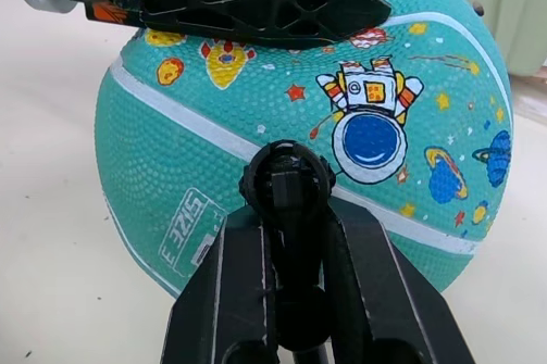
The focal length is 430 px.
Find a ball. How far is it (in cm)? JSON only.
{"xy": [402, 102], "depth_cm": 11.6}
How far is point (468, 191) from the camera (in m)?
0.123
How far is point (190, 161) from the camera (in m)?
0.121
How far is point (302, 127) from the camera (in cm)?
11.3
